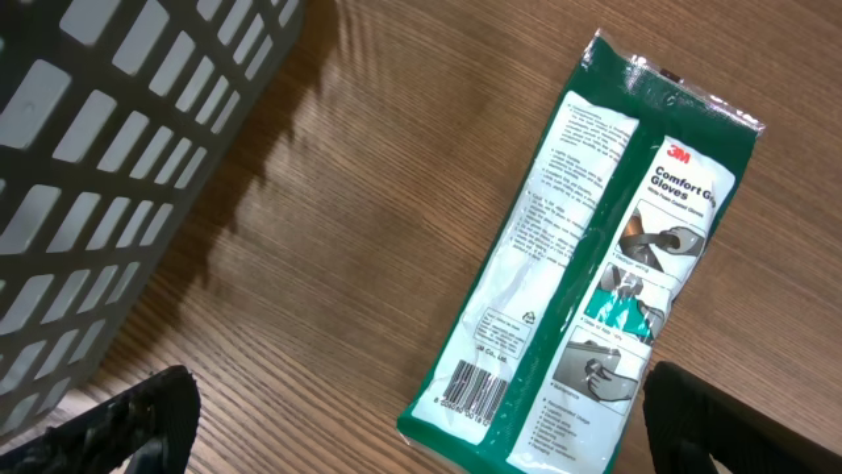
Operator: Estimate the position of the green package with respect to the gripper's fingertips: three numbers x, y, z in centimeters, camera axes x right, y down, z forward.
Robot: 6.2, 7.4, 17.5
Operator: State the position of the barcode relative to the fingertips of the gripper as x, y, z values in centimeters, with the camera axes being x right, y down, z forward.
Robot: 3.4, 6.3, 17.3
